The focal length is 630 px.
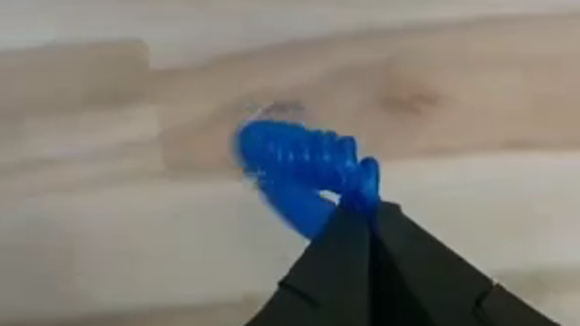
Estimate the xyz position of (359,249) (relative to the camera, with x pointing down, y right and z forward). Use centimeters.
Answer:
(1.2, 1.0, 8.7)

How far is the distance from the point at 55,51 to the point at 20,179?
4.1 centimetres

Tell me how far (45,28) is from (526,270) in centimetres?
16.2

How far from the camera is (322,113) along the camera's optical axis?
173 mm

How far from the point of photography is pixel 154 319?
0.21 metres

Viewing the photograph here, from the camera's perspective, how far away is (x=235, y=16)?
6.20 inches

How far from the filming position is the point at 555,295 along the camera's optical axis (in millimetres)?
212

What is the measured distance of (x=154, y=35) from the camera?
159 millimetres

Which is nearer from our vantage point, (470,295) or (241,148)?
(470,295)

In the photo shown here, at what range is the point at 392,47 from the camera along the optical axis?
0.537 ft

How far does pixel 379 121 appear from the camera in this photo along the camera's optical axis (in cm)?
17.5

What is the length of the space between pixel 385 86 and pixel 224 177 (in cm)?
5.3

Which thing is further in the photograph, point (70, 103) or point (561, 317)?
point (561, 317)

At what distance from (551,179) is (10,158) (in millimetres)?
157

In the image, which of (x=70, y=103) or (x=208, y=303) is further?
(x=208, y=303)

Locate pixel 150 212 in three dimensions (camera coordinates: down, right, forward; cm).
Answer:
(1.4, -4.1, 18.6)

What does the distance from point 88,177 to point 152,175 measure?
0.02 meters

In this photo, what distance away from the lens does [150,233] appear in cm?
19.0

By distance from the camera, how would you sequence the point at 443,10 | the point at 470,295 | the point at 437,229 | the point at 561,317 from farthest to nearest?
the point at 561,317 → the point at 437,229 → the point at 443,10 → the point at 470,295

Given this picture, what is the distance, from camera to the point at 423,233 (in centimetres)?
9.3

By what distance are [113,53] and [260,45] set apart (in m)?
0.04

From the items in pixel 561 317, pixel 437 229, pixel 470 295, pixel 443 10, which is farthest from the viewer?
pixel 561 317

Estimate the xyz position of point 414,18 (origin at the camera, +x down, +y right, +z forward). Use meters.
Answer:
(-0.038, 0.032, 0.160)
